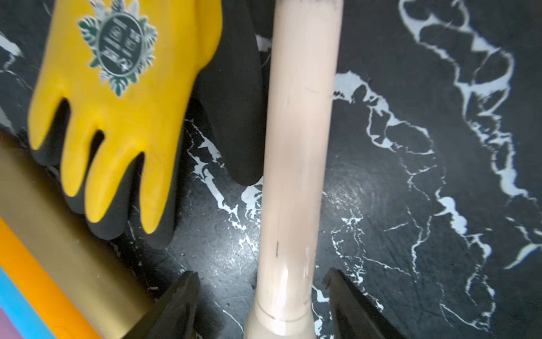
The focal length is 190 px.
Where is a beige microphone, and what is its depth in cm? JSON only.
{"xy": [295, 147], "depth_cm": 8.8}
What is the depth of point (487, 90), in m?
0.103
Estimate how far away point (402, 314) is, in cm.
14.5
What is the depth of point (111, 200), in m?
0.118
